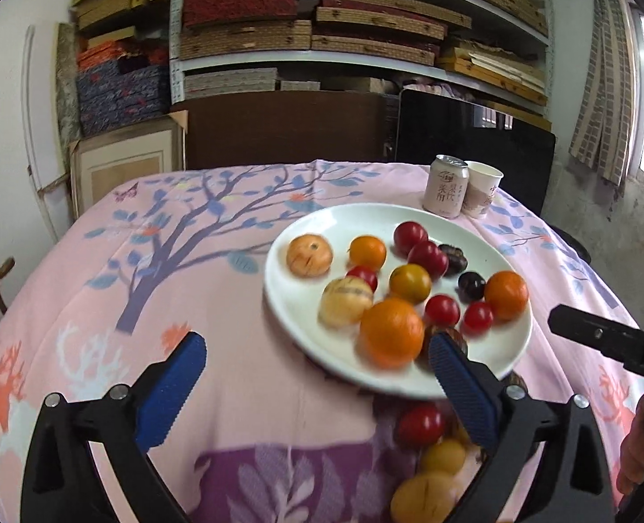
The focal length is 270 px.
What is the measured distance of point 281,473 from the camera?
128mm

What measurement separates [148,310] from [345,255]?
0.693 feet

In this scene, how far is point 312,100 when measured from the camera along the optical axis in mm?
952

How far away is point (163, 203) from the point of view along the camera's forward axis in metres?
0.388

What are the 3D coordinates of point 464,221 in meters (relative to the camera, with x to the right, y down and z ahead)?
(0.232, -0.065, 0.399)

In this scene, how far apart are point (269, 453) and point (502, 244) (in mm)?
390

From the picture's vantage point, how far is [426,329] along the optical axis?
194 millimetres

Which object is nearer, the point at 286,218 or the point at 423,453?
the point at 423,453

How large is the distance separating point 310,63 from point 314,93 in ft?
0.724

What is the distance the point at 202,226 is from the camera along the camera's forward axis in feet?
1.108

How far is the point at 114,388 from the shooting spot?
0.062m

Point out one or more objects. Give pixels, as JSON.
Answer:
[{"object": "white plate", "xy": [294, 303]}]

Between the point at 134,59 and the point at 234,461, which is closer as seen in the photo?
the point at 234,461

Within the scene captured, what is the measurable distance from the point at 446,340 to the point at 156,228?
1.244 feet

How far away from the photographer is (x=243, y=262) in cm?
28.6

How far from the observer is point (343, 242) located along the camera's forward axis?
0.306 metres

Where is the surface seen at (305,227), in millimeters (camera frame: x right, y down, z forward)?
(-18, -36, 290)

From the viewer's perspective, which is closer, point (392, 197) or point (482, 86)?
point (392, 197)
